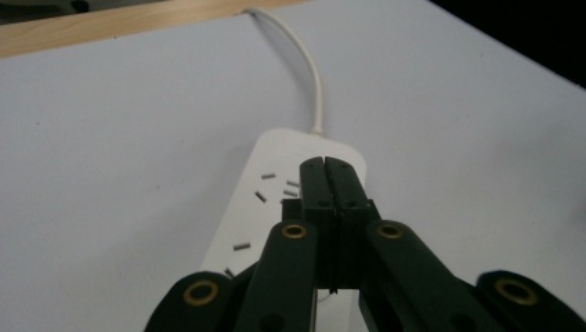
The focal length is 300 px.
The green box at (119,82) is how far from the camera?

green box not found

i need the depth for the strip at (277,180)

15.9 cm

